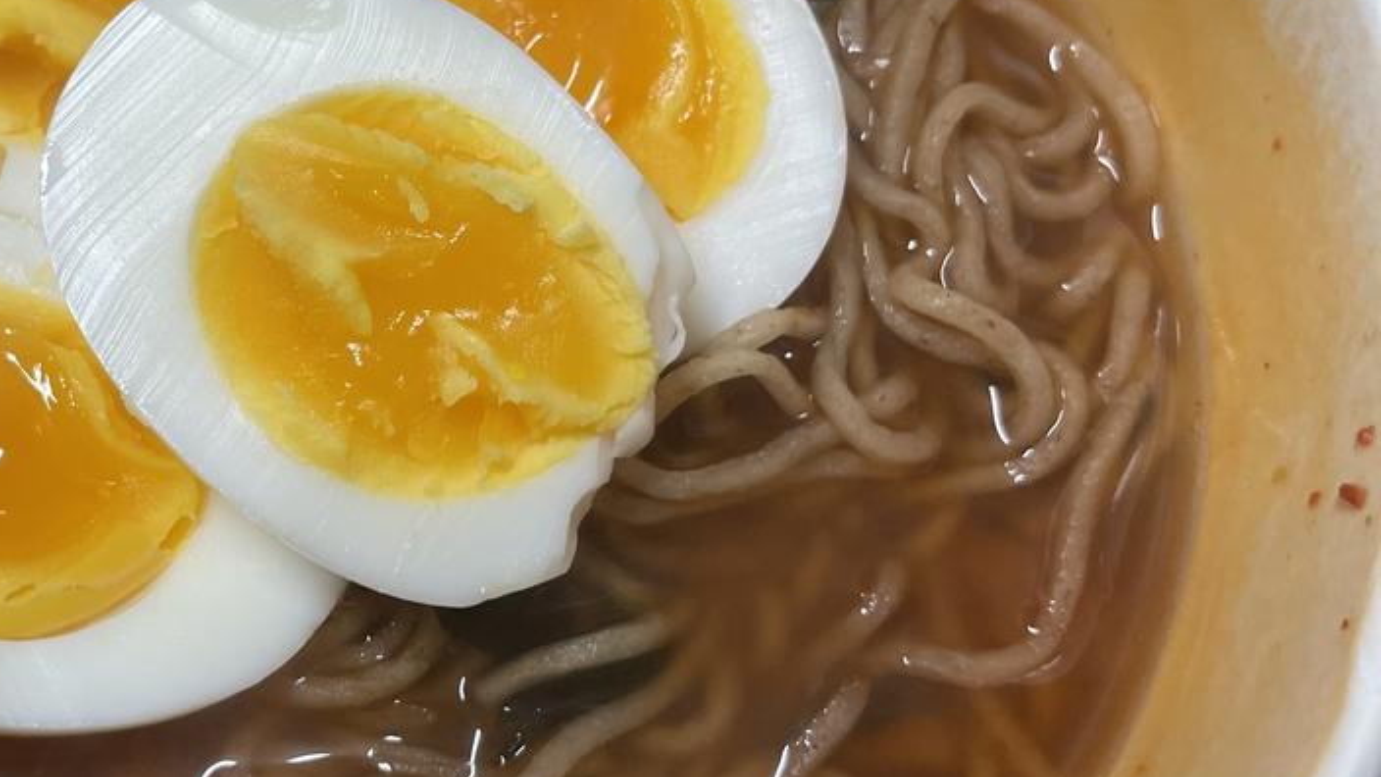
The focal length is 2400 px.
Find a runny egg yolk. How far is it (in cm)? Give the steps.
Position in the image: (412, 295)
Edge pixels: (212, 179), (624, 414)
Span in the image = √((624 - 212)² + (414 - 179)²) = 474 px
Real span ≈ 3.6 cm
Depth = focal length × real span / span in the image = 2400 × 3.6 / 474 = 18.2 cm
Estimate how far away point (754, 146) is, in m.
0.201
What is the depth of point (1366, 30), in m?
0.176
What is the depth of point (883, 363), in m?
0.210
